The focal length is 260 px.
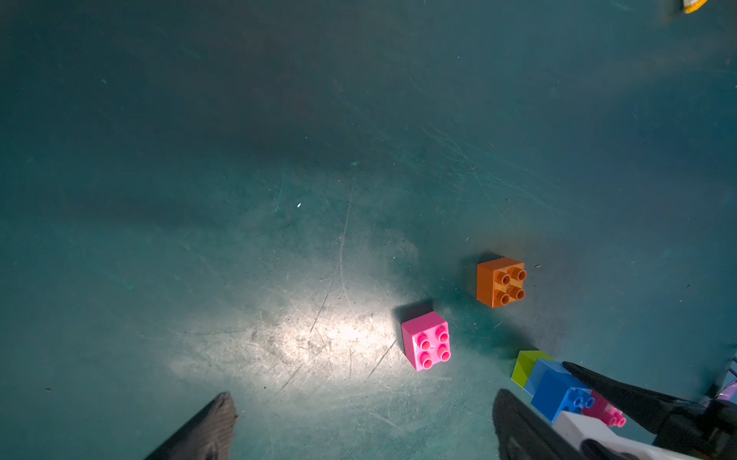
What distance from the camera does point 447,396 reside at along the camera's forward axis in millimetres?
244

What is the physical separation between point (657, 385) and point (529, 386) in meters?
0.318

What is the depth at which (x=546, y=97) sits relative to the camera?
0.664ft

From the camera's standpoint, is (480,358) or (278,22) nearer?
(278,22)

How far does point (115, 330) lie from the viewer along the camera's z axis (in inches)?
5.75

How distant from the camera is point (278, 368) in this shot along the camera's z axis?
0.183 meters

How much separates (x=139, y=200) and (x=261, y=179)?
0.061 m

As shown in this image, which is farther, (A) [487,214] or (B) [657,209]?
(B) [657,209]

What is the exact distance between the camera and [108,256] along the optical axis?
13.7 cm

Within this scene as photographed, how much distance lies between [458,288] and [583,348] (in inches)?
8.09

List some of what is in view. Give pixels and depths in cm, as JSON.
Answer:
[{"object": "orange brick", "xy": [500, 281], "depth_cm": 20.5}]

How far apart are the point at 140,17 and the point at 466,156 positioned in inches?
7.83

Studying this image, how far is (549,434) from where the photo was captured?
0.070 metres

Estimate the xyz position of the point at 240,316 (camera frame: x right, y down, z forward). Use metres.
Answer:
(-0.080, 0.045, 0.166)

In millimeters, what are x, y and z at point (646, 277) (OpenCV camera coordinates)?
(334, 39, 305)

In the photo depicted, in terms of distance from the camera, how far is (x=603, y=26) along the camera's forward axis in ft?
0.670

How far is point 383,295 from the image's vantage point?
0.646 feet

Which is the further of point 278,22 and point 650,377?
point 650,377
